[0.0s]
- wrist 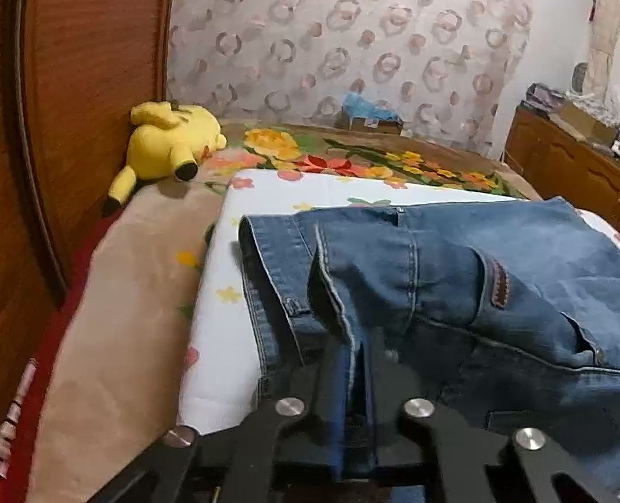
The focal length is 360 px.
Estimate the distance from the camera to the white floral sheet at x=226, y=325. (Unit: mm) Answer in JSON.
{"value_mm": 257}
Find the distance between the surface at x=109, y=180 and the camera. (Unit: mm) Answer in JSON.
{"value_mm": 829}
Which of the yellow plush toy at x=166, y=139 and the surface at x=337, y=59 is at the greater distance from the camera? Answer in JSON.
{"value": "surface at x=337, y=59"}
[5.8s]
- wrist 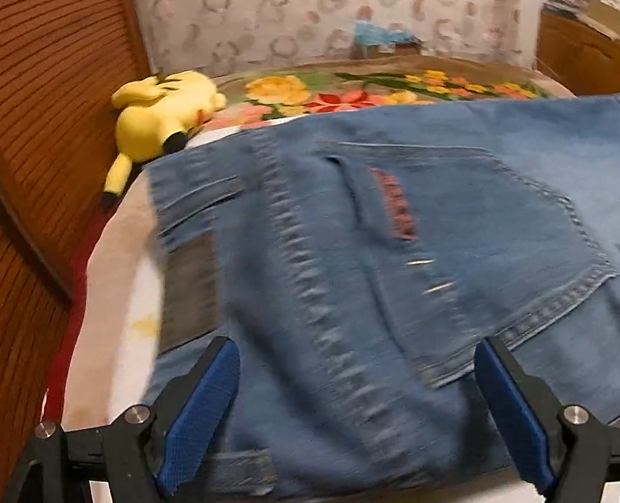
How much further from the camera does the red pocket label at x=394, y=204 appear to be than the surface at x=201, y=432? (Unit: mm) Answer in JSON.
{"value_mm": 97}
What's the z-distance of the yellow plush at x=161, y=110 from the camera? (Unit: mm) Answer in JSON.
{"value_mm": 764}
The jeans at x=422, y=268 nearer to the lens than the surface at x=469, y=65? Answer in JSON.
{"value": true}
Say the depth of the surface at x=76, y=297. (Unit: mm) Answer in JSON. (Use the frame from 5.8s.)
{"value_mm": 543}
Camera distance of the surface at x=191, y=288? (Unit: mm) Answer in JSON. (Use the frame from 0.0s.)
{"value_mm": 593}
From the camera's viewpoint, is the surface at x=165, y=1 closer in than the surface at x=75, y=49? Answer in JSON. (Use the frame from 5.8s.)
{"value": false}
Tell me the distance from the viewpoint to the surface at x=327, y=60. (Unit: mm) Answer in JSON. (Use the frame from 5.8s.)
{"value_mm": 1867}
